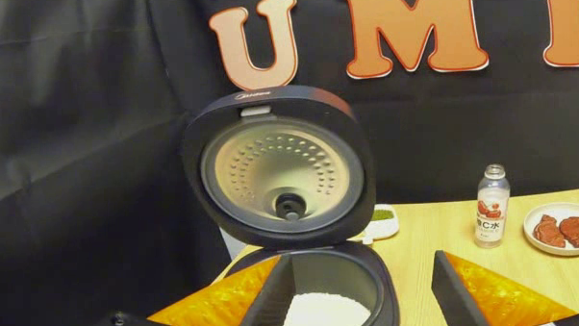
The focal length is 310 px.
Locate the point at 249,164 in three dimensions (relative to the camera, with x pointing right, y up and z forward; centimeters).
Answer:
(-5.1, -0.3, 39.1)

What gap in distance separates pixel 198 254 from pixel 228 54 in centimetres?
88.2

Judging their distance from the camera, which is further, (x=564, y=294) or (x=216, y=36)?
(x=216, y=36)

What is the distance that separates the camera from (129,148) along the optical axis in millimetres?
887

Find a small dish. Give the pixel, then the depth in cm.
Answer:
(381, 223), 71.6 cm

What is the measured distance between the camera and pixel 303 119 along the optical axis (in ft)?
1.03

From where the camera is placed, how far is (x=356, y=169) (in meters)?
0.36

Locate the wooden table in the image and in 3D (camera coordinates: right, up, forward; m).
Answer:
[412, 247], at (0.256, -0.214, 0.605)

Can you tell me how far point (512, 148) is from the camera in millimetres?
614

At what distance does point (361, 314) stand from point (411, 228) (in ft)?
1.16

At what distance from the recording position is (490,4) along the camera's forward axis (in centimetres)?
49.9

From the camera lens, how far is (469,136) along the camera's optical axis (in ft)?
2.18

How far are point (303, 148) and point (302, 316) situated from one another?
291 mm

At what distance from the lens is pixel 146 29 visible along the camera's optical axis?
992mm

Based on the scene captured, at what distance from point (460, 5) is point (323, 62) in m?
0.40

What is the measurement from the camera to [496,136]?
0.62m

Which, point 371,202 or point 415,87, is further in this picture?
point 415,87

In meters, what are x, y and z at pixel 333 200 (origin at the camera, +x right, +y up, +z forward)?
(0.057, -0.057, 0.404)

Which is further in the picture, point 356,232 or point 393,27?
point 393,27

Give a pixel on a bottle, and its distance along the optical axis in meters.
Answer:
(491, 206), 0.473 meters
